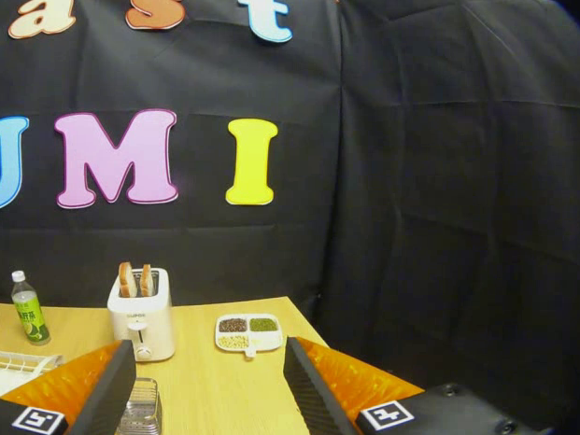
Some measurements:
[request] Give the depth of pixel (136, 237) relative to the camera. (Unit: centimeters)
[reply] 80 cm.
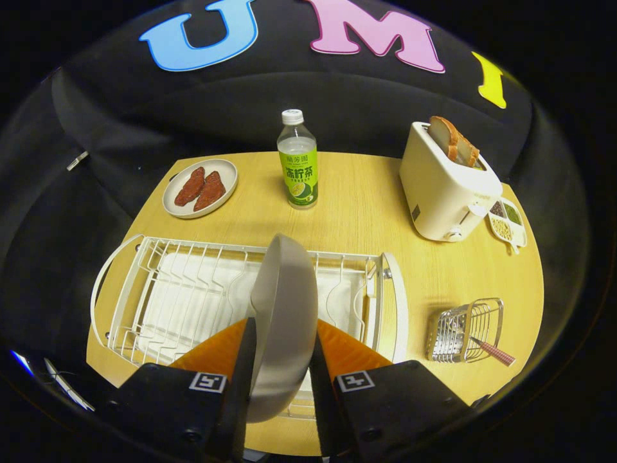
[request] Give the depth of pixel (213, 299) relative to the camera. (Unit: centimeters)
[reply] 29 cm.
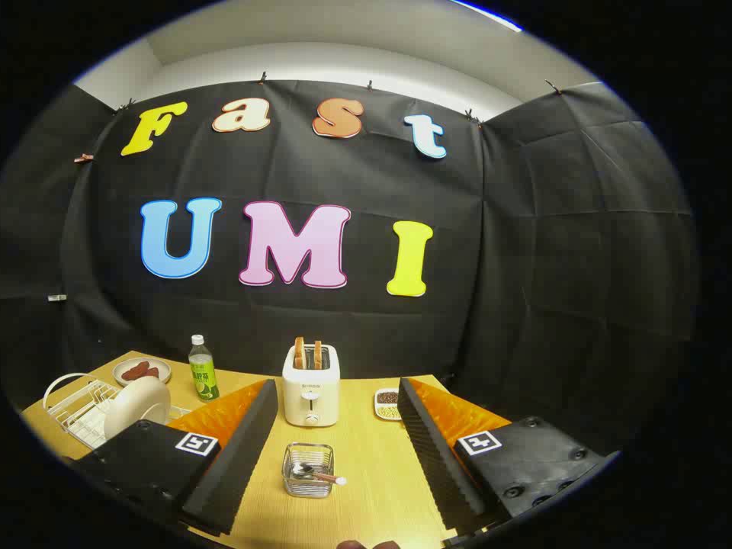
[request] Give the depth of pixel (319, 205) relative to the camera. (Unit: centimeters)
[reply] 79 cm.
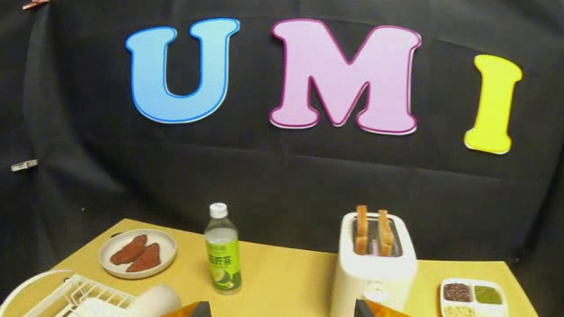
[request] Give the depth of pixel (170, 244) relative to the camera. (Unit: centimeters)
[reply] 66 cm.
